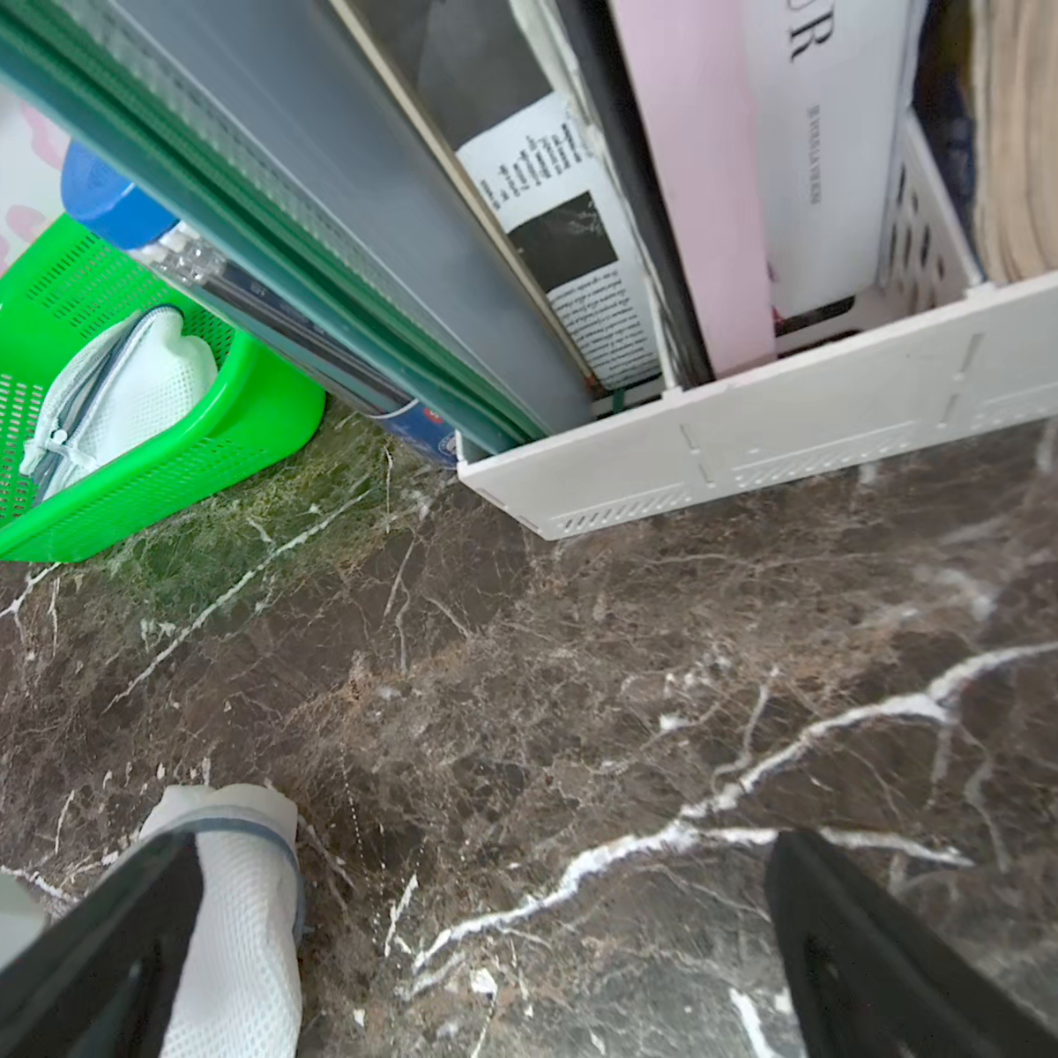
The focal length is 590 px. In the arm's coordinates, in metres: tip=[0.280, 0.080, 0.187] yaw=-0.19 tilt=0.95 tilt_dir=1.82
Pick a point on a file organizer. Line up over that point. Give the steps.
File organizer: pixel (827, 432)
Going straight down, the gripper lands at: (702, 814)
Offset right in the image ≈ 0.066 m
Offset up in the image ≈ 0.122 m
Image right, in the arm's axes = (cos(yaw), sin(yaw)) = (cos(-0.19), sin(-0.19)) = (0.982, -0.189)
Image up, in the arm's axes = (-sin(yaw), cos(yaw)) = (0.189, 0.982)
Move = offset right * image right + offset up * image up = 0.066 * (0.982, -0.189) + 0.122 * (0.189, 0.982) = (0.088, 0.107) m
New position = tip + move = (0.280, 0.080) + (0.088, 0.107) = (0.368, 0.187) m
Length of the move = sqrt(0.088^2 + 0.107^2) = 0.139 m
Lined up to begin with (within 0.02 m)? 0.139 >= 0.02, so no
